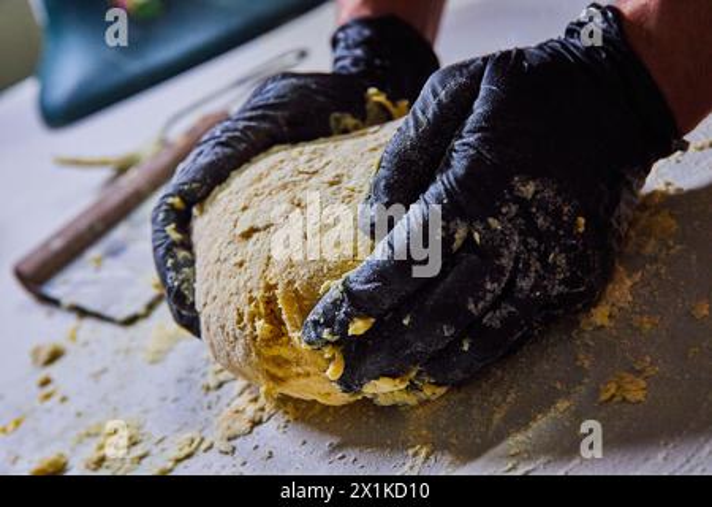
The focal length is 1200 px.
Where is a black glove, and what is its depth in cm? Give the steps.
Position in the image: (502, 205)
Edges: (350, 388), (628, 46)
Size in pixels = √((628 − 350)² + (388 − 46)²) = 441 px
Actual size ≈ 21.2 cm
Depth = focal length × actual size ÷ size in pixels = 1200 × 21.2 ÷ 441 = 57.7 cm
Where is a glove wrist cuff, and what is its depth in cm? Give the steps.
Position in the image: (385, 54)
Edges: (334, 35), (431, 73)
Size in pixels = √((431 − 334)² + (73 − 35)²) = 104 px
Actual size ≈ 6.3 cm
Depth = focal length × actual size ÷ size in pixels = 1200 × 6.3 ÷ 104 = 72.7 cm
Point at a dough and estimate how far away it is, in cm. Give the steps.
Position in the image: (284, 278)
Edges: (277, 392), (299, 144)
Size in pixels = √((299 − 277)² + (392 − 144)²) = 249 px
Actual size ≈ 12.9 cm
Depth = focal length × actual size ÷ size in pixels = 1200 × 12.9 ÷ 249 = 62.2 cm
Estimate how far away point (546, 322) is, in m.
0.600
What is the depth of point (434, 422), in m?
0.602
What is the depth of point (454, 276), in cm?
56.4
